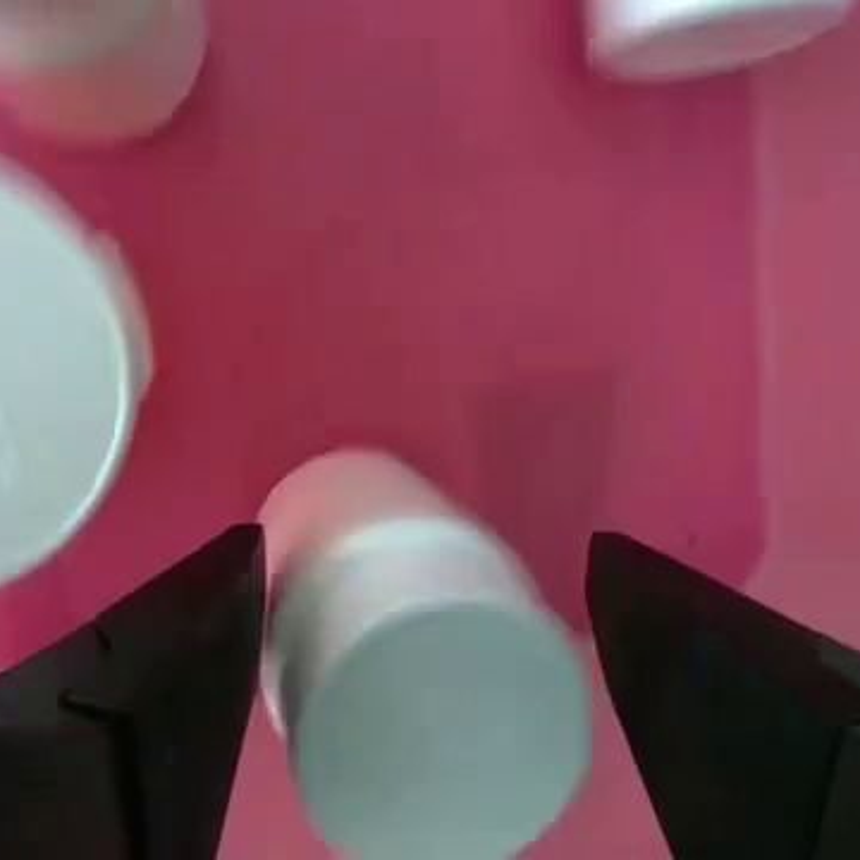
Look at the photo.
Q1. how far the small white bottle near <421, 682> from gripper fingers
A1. 2.4 centimetres in a straight line.

